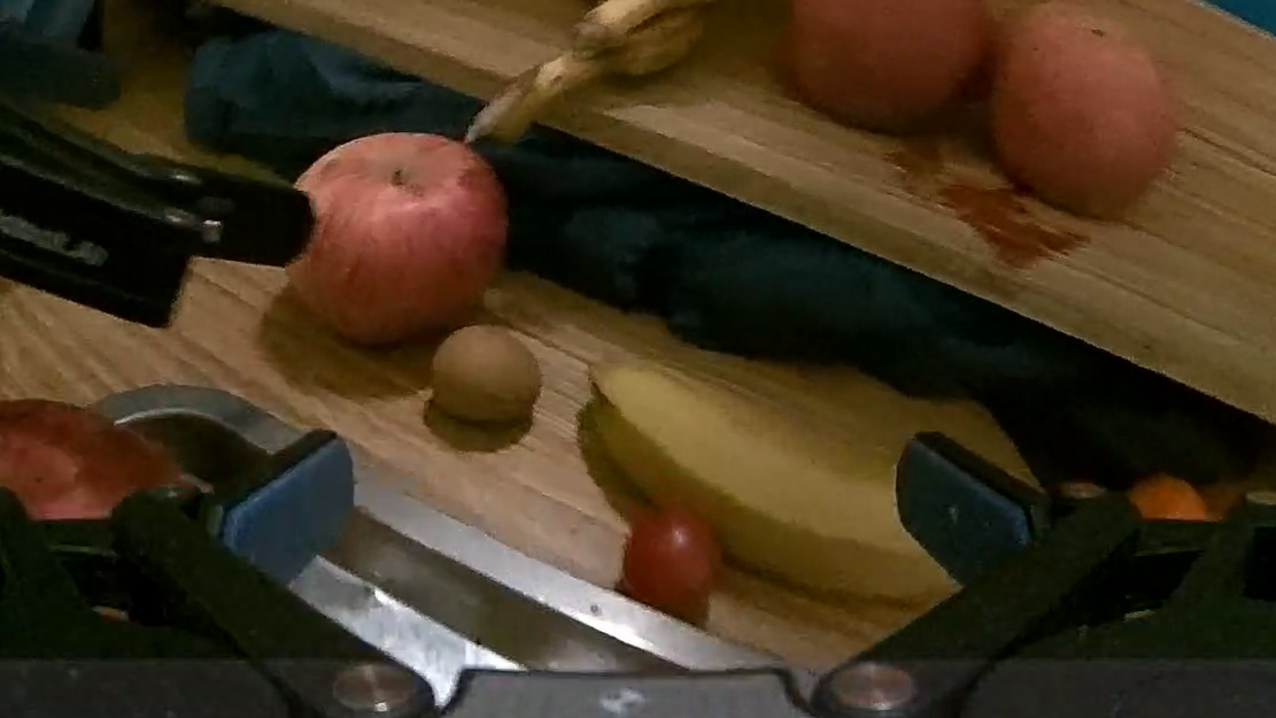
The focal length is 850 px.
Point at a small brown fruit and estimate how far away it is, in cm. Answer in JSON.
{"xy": [485, 375], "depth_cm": 21.9}
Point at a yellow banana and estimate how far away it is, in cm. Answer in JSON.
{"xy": [764, 499], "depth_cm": 18.8}
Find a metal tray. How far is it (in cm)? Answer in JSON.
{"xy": [410, 586], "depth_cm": 17.6}
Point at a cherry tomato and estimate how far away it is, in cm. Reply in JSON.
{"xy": [671, 558], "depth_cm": 18.0}
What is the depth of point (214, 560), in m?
0.071
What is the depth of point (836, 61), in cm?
24.5
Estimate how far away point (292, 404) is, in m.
0.221
